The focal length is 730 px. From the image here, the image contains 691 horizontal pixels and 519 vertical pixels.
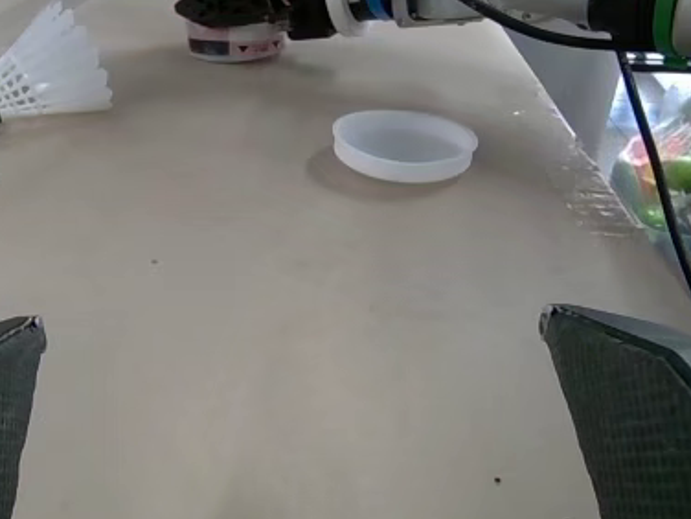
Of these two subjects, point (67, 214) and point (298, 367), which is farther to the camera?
point (67, 214)

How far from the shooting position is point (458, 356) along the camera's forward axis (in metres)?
0.222

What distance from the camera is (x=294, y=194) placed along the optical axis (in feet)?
1.026

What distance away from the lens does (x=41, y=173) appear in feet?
1.028

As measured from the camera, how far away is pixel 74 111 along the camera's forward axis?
14.45 inches

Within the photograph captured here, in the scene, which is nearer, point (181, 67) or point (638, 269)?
point (638, 269)

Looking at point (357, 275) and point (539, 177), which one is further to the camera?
point (539, 177)

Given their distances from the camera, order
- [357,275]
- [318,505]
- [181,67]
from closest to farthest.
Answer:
[318,505], [357,275], [181,67]

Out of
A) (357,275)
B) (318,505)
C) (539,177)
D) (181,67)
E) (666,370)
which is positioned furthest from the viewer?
(181,67)

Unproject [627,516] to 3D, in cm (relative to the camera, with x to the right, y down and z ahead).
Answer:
(3.2, 2.9, 8.5)

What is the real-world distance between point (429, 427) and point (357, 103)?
0.258m

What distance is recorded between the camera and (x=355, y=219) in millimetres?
296

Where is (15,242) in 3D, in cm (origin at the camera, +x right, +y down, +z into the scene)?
(-12.5, -0.7, 26.1)

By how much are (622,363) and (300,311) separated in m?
0.157

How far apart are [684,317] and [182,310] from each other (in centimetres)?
16.4

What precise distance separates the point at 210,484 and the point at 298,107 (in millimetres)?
275

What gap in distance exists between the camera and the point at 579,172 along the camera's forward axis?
0.352m

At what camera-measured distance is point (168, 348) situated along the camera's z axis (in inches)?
8.42

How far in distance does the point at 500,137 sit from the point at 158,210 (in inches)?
7.30

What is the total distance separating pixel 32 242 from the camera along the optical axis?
26.2 centimetres

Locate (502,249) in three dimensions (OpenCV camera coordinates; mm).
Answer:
(58, -4, 283)

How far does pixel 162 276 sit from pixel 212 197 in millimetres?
66

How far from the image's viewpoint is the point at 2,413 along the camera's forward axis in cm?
8.1
